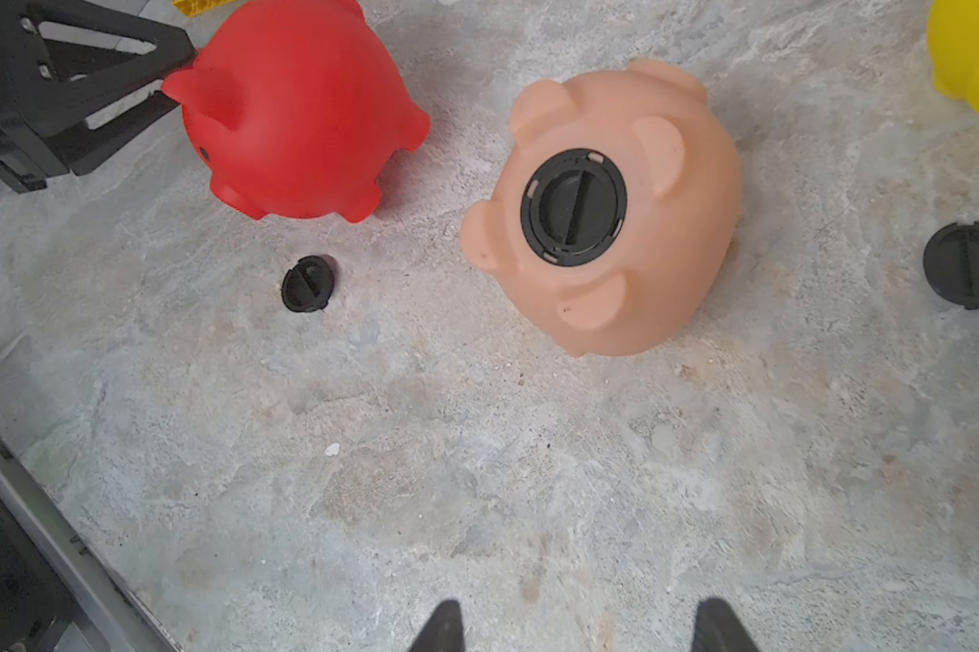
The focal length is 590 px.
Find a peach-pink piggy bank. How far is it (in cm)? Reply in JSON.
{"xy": [601, 234], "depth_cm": 22.5}
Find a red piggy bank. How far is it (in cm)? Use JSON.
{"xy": [292, 95], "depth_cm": 29.4}
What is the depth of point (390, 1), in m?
0.44
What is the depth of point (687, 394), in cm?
28.7
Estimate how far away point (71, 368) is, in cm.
41.8
